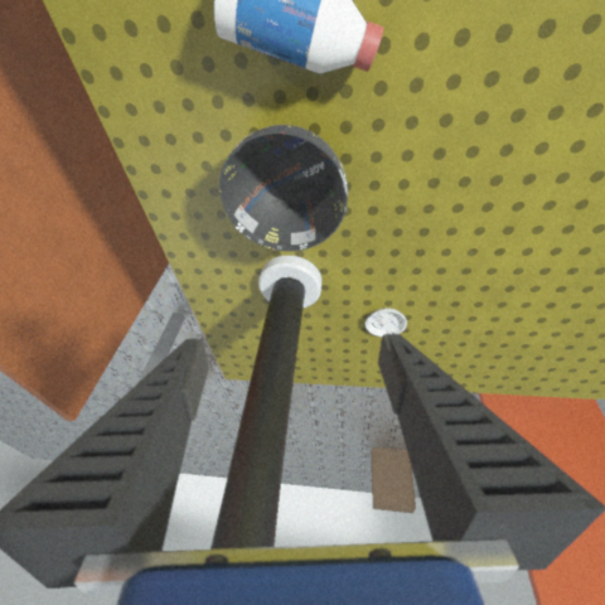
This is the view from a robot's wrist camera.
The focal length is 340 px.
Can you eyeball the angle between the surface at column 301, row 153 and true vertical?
90 deg
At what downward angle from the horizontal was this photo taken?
43 deg
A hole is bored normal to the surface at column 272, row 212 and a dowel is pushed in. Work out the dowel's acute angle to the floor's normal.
60 deg
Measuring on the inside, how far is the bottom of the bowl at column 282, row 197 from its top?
0.062 meters
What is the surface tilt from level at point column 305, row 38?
9 deg
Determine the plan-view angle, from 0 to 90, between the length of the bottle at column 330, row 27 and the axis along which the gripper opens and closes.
16 deg
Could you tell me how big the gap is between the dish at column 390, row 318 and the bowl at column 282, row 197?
0.188 meters
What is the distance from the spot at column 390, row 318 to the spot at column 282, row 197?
0.256 meters
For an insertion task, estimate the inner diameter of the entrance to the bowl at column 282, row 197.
0.122 meters
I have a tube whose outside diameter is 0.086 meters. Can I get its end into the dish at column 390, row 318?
no
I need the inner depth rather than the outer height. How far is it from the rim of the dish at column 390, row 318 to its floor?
0.008 meters
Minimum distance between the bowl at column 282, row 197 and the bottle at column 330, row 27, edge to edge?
0.043 meters
